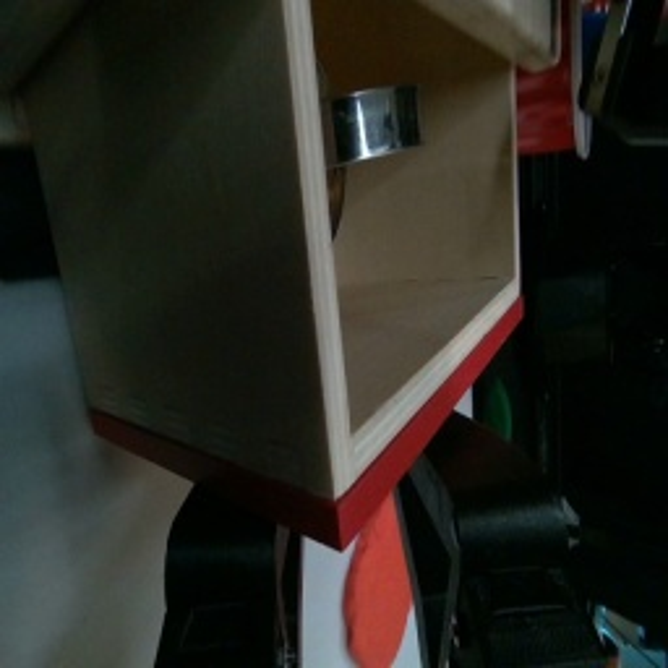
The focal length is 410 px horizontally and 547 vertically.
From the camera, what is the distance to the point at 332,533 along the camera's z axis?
2.55 inches

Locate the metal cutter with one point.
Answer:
(371, 121)

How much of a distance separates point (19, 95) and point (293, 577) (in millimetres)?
109

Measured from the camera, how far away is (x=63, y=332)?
10.0cm

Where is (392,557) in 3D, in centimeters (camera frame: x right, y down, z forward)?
(3.2, 9.1, 22.1)

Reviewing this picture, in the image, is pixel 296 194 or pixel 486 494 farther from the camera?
pixel 486 494

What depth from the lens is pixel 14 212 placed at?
0.092 meters

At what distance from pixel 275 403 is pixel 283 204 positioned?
0.024 meters

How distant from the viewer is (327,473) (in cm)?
6.3

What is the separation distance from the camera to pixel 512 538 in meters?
0.072

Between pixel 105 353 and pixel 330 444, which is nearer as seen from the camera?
pixel 330 444

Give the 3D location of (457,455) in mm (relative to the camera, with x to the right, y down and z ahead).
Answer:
(28, 20, 90)

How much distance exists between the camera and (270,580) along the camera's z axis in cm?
7.1

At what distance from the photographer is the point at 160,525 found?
0.120m

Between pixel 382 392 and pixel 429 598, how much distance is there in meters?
0.051

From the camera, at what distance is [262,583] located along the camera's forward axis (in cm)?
7.0
